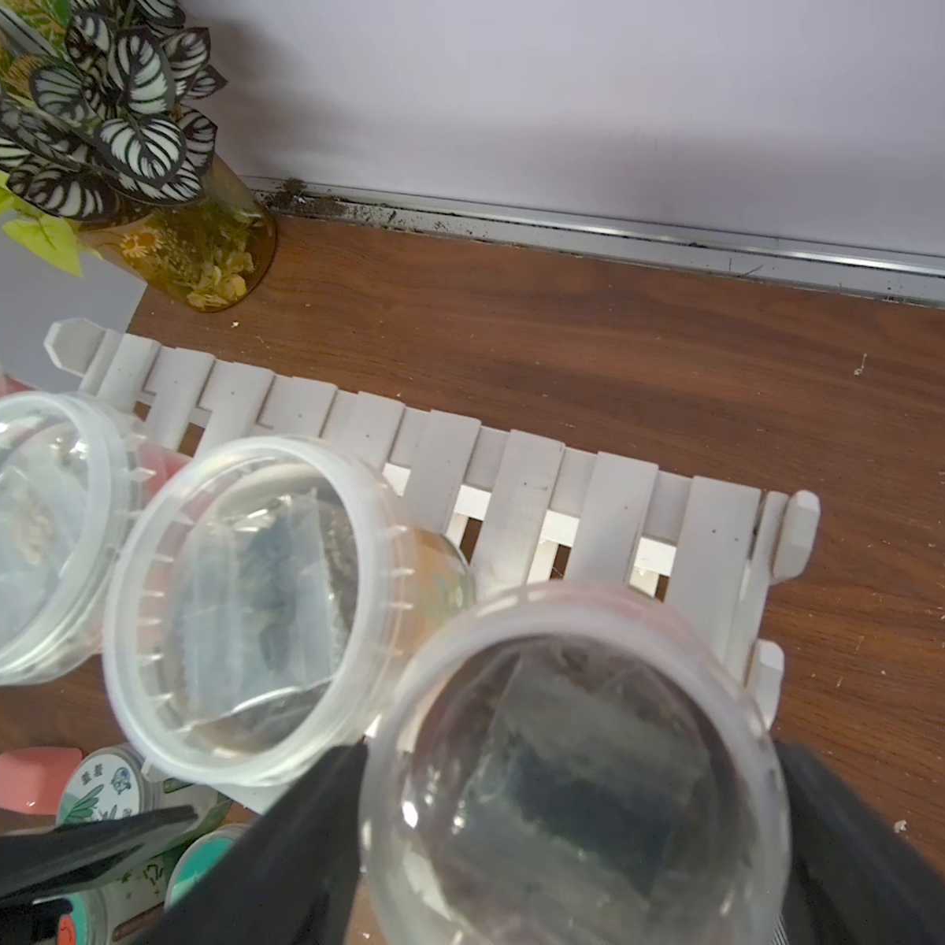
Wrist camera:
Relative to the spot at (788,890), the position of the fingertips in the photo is higher.
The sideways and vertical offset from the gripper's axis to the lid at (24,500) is 5 in left and 1 in up.
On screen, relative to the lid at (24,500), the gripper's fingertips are lower.
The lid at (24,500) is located 6 in from the end effector's fingertips.
